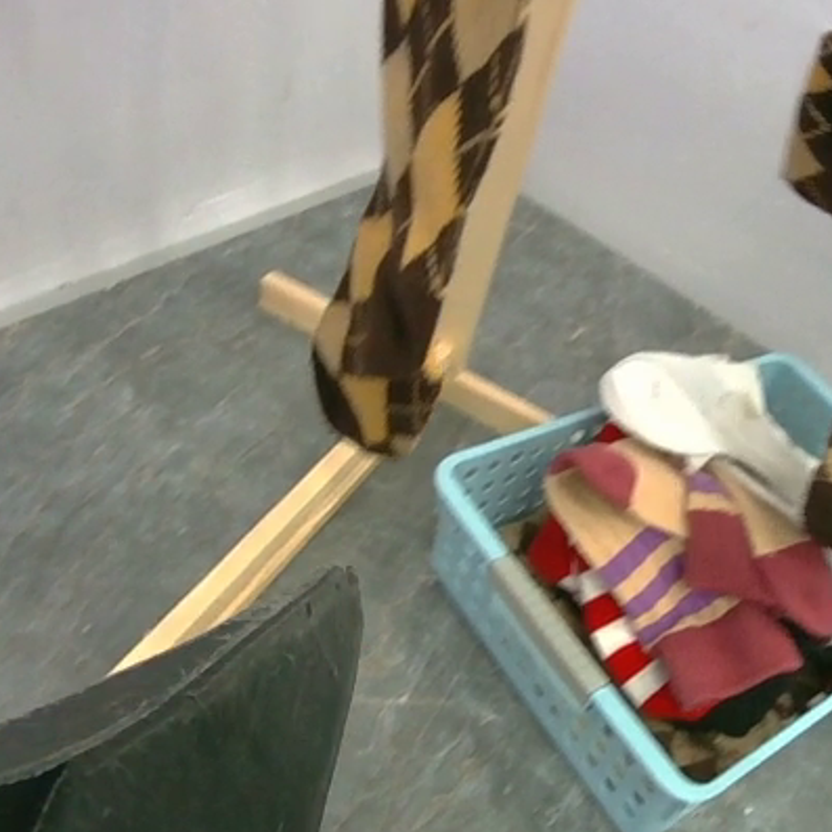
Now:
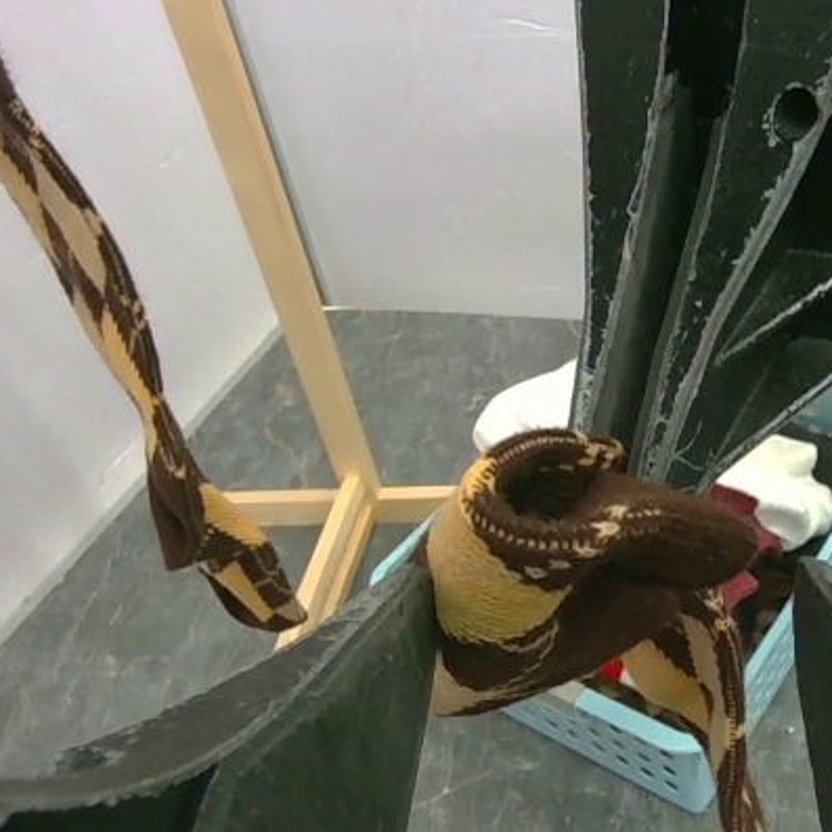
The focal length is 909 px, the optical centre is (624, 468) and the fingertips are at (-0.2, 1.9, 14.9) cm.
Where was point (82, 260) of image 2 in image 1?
[463, 38]
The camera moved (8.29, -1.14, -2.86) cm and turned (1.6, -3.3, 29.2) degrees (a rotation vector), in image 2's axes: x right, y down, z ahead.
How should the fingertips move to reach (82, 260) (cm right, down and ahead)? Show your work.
Match in image 1: (463, 38)
Lens distortion: small
Corrected for the turn = (463, 38) rotated by (-1.6, 3.3, -29.2) degrees = (338, 190)
Disparity in x = 338 - 82 = 256 px
Pixels from centre = 338 - 624 = -286 px
Depth = (focal length * move right - pixels from centre * move ahead) / disparity = (909 * 8.29 - (-286) * (-2.86)) / 256 = (7535.61 - 817.96) / 256 = 6717.65 / 256 = 26.2 cm
Right of the camera ~ -15.8 cm
Down from the camera ~ -6.0 cm
From the fingertips = (right, down, depth) - fingertips = (-15.8, -6.0, 26.2) - (-0.2, 1.9, 14.9) = (-15.6, -7.9, 11.3) cm
Between the fingers? no
